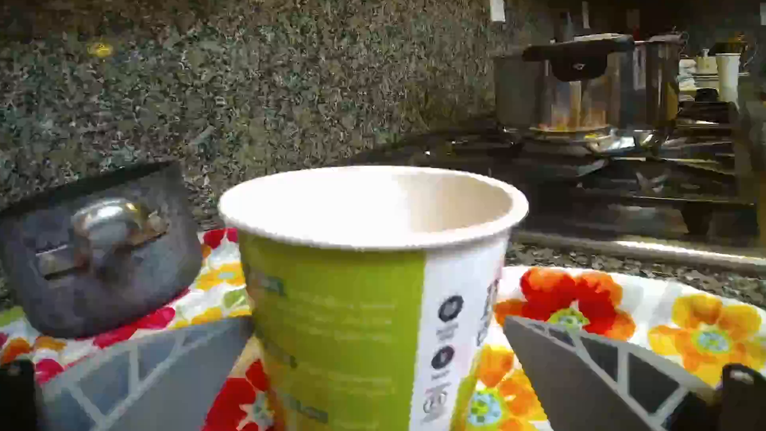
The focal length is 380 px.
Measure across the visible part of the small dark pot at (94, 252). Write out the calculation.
Actual size ≈ 13.7 cm
Edge pixels: (9, 283), (194, 221)
Size in pixels = sqrt((194 - 9)^2 + (283 - 221)^2) = 195 px
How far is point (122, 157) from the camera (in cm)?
41.7
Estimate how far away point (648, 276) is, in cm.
21.8
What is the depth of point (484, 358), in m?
0.174
